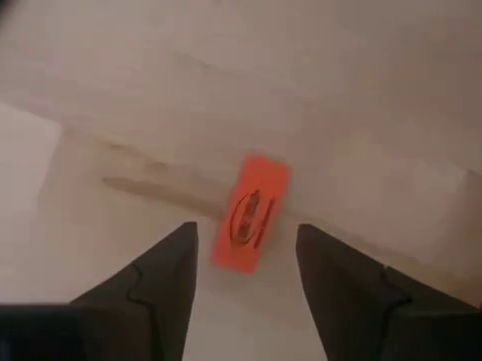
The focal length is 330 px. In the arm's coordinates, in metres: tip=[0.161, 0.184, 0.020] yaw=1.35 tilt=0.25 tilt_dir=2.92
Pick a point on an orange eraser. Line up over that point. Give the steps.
Orange eraser: pixel (250, 212)
Spot straight below the gripper: (244, 211)
Error right in the image: about 0.003 m
Error up in the image: about 0.001 m
Image right, in the arm's axes = (cos(yaw), sin(yaw)) = (cos(1.35), sin(1.35)) = (0.219, 0.976)
Image up, in the arm's axes = (-sin(yaw), cos(yaw)) = (-0.976, 0.219)
Move = error right * image right + error up * image up = 0.003 * (0.219, 0.976) + 0.001 * (-0.976, 0.219) = (0.000, 0.003) m
New position = tip + move = (0.161, 0.184) + (0.000, 0.003) = (0.161, 0.187) m
Length of the move = sqrt(0.000^2 + 0.003^2) = 0.003 m
Lined up before moving (within 0.02 m)? 0.003 < 0.02, so yes
